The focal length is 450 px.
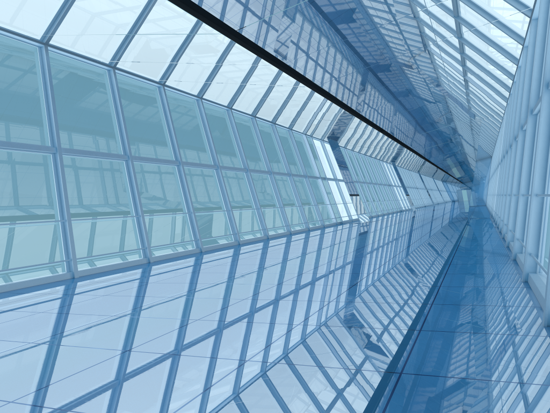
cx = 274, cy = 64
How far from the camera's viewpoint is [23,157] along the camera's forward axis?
49.9m

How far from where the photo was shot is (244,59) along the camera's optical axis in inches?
336

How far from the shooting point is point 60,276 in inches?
296

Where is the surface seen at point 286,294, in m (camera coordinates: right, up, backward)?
(0.13, -2.64, -5.22)

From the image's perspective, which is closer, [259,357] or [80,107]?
[259,357]

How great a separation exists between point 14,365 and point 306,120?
1425cm

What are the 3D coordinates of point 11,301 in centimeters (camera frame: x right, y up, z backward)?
(-337, -302, -580)

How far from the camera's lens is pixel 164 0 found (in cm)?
582

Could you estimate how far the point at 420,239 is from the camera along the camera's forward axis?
37.1 ft

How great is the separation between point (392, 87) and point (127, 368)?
1005 centimetres

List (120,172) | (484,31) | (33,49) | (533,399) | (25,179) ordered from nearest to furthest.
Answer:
(533,399), (484,31), (120,172), (25,179), (33,49)

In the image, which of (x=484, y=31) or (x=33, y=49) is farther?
(x=33, y=49)

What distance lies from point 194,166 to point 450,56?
7453 millimetres

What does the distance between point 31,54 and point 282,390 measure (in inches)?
2305

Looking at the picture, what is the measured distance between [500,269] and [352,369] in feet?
14.4

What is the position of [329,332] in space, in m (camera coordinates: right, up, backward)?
(0.43, -2.12, -3.61)

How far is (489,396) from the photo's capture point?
2.30m

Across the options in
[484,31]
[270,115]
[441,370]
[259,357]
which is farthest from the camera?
[270,115]

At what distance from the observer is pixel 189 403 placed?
242 centimetres

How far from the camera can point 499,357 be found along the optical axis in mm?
2832

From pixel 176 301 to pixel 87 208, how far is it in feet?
150

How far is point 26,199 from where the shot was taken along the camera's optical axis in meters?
48.4

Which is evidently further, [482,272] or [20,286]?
[20,286]
